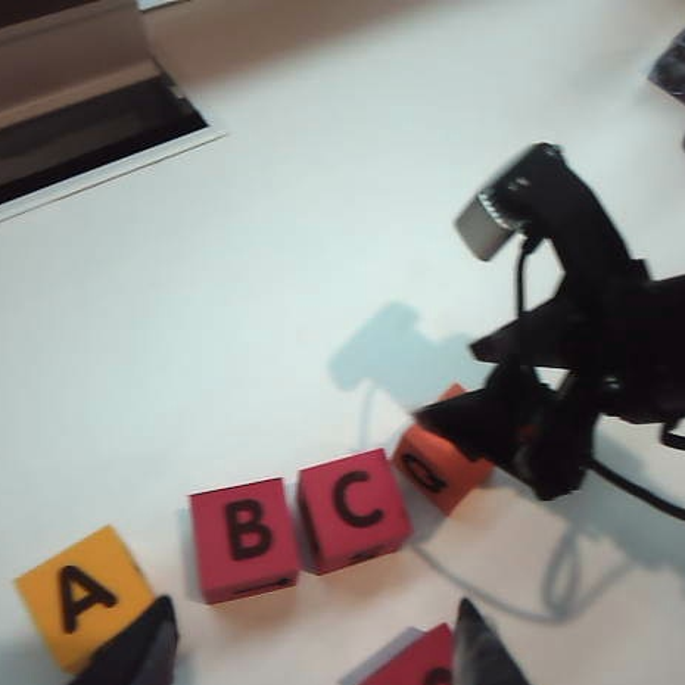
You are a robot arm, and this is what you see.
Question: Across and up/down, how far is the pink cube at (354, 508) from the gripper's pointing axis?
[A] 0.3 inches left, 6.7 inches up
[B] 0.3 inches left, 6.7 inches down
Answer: B

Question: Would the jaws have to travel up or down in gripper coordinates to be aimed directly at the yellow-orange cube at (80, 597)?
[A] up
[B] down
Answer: B

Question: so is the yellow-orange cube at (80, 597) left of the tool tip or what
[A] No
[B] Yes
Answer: B

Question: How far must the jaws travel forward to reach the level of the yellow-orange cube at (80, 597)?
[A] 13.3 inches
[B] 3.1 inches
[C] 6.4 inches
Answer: C

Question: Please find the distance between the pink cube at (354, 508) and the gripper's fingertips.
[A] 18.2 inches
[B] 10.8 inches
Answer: B

